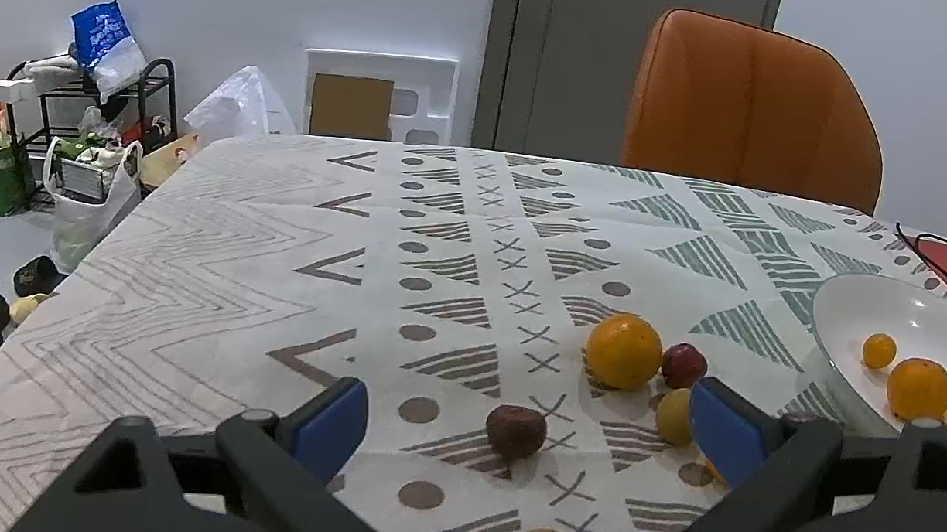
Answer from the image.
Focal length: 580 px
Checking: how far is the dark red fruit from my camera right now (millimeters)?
238
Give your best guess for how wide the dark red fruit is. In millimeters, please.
26
